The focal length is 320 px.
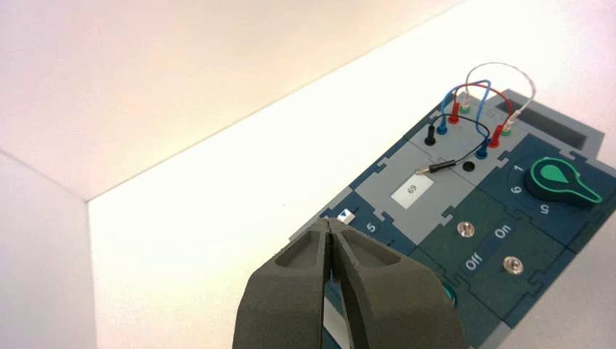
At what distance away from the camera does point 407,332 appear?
69 millimetres

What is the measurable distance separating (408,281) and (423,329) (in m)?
0.012

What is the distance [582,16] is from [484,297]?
57.2 cm

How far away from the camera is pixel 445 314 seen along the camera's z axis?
7.0 cm

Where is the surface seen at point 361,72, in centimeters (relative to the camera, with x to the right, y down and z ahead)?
(10.5, -20.1, 60.9)

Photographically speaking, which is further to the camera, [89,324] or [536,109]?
[89,324]

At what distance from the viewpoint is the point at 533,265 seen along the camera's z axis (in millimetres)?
304

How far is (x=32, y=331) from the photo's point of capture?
0.378 m

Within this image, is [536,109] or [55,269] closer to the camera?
[536,109]

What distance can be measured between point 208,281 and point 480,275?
35.9cm

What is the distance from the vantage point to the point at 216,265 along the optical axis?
18.66 inches

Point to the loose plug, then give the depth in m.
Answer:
[442,166], 0.369 m

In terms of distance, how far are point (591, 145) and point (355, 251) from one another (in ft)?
1.306

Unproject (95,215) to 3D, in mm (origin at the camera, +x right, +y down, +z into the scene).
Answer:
(-393, 74, 580)

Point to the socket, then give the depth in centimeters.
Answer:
(468, 166), 37.0 centimeters

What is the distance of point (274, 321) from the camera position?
0.228 ft

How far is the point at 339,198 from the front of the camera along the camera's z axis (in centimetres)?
38.8

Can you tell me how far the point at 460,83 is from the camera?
54.1 cm
